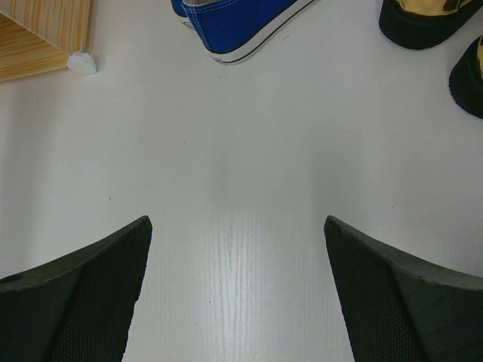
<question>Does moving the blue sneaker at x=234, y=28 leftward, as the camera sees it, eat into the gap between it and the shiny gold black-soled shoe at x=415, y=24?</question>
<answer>no</answer>
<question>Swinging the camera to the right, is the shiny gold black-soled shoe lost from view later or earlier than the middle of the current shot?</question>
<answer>later</answer>
